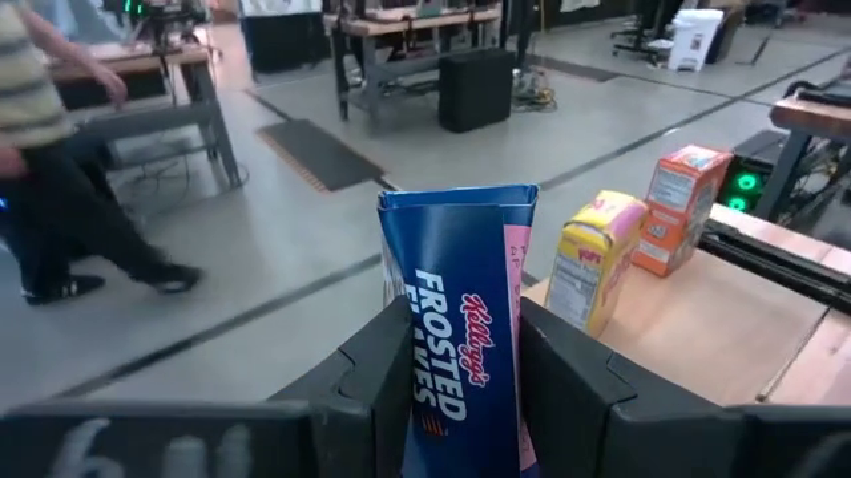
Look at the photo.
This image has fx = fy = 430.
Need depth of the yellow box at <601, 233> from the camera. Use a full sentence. Judging by eye, the yellow box at <601, 233> is 30 cm from the camera.
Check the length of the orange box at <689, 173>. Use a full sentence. Tip to tip, the orange box at <689, 173> measures about 13 cm.
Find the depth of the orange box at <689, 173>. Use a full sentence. The orange box at <689, 173> lies at roughly 39 cm from the camera.
